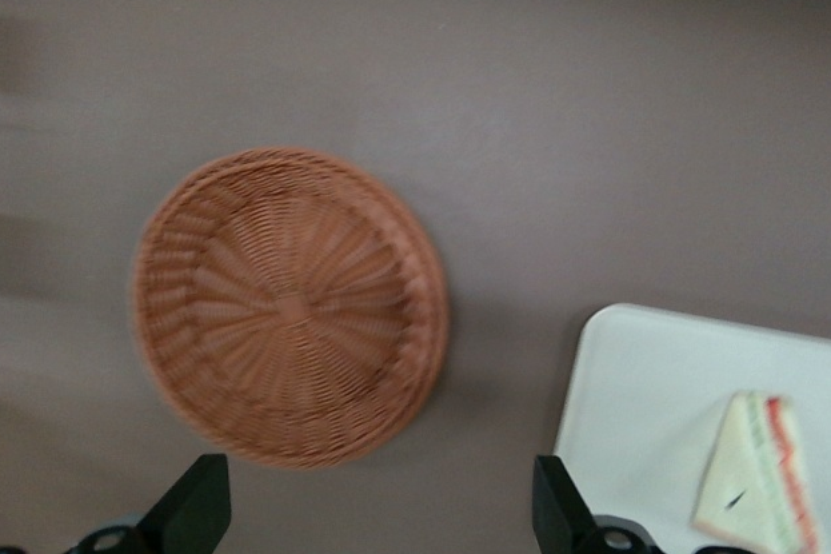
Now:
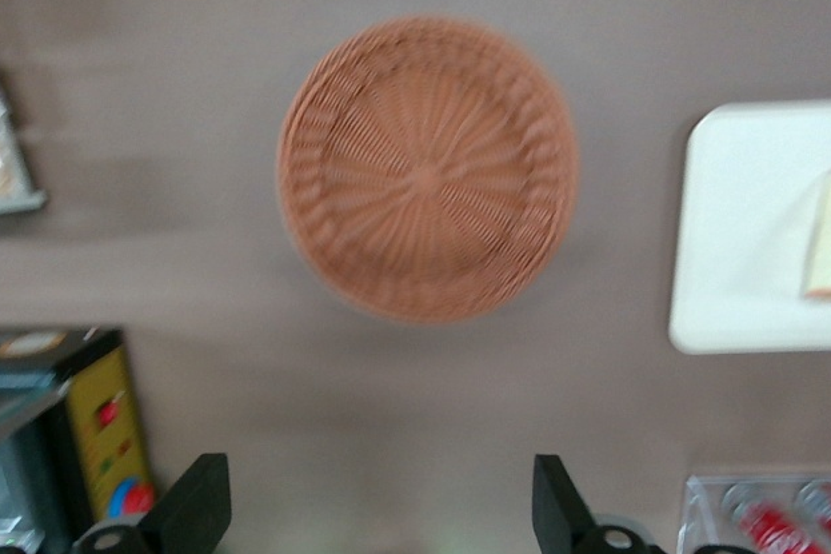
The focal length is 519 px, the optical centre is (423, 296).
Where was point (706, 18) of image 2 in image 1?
[617, 208]
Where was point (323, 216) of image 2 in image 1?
[179, 323]
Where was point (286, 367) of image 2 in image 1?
[118, 468]
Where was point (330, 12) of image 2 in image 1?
[235, 120]
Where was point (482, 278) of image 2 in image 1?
[334, 426]
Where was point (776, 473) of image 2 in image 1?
out of view
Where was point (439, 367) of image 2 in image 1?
[281, 508]
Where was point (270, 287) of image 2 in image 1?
[119, 379]
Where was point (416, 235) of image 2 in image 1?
[278, 362]
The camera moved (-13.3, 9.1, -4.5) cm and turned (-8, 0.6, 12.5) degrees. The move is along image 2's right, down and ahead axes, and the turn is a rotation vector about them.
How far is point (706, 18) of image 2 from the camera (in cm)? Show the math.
Same point in image 1: (617, 208)
Lens distortion: small
Without the rotation = (617, 208) rotated by (8, -0.6, -12.5) degrees = (586, 91)
Shift in x = 586 - 706 = -120 px
Pixels from centre = 586 - 423 = 163 px
Depth = (focal length * move right - pixels from centre * move ahead) / shift = (519 * (-13.3) - 163 * (-4.5)) / (-120) = (-6902.7 - (-733.5)) / (-120) = -6169.2 / (-120) = 51.4 cm
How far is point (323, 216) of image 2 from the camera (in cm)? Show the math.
Same point in image 1: (179, 323)
Lens distortion: small
Without the rotation = (179, 323) rotated by (8, -0.6, -12.5) degrees = (177, 304)
Shift in x = 177 - 323 = -146 px
Pixels from centre = 177 - 423 = -246 px
Depth = (focal length * move right - pixels from centre * move ahead) / shift = (519 * (-13.3) - (-246) * (-4.5)) / (-146) = (-6902.7 - 1107) / (-146) = -8009.7 / (-146) = 54.9 cm
